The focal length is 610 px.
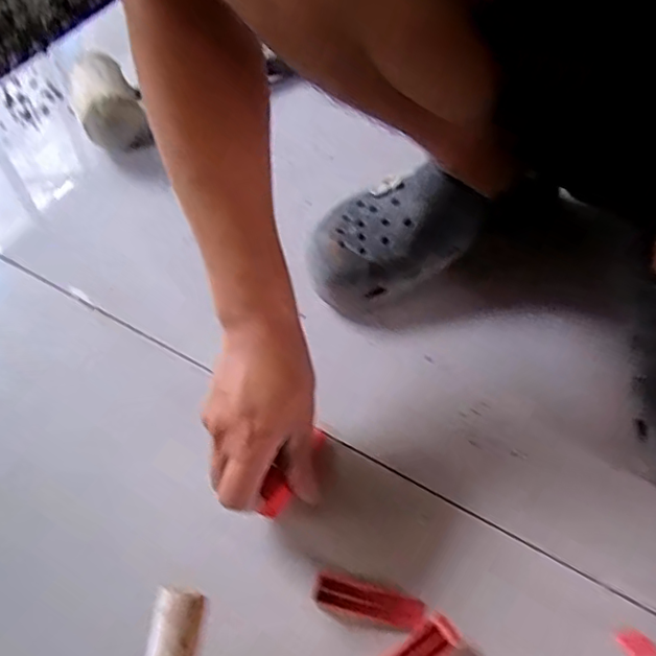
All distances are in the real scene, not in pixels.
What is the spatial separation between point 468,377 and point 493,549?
144mm

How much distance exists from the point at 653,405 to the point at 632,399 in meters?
0.021

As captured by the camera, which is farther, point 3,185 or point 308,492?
point 3,185

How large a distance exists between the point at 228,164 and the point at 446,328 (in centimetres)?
24.7

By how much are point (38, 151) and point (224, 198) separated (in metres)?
0.438

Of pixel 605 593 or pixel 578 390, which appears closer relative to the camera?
pixel 605 593

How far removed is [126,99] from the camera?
2.196 feet

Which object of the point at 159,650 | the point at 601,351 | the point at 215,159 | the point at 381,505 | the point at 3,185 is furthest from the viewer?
the point at 3,185

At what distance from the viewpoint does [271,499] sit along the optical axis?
428 mm

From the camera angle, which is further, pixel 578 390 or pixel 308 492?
pixel 578 390

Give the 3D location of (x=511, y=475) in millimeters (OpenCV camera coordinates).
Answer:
(145, 117, 482)

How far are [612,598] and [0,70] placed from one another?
0.914m

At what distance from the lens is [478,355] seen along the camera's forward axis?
537mm

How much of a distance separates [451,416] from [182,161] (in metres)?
0.292

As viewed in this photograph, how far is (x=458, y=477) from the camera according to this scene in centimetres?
48.5

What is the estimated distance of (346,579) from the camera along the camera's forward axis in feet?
1.369

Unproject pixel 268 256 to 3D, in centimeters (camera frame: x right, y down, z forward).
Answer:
(-4.1, -5.0, 42.2)

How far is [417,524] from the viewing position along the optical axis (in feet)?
1.528

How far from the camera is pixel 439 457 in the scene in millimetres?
493

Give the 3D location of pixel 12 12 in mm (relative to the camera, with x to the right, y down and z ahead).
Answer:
(-456, -456, 875)

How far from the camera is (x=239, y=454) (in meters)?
0.388

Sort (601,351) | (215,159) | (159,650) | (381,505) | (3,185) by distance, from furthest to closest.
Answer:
(3,185) > (601,351) > (381,505) > (215,159) > (159,650)

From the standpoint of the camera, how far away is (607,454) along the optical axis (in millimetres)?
471
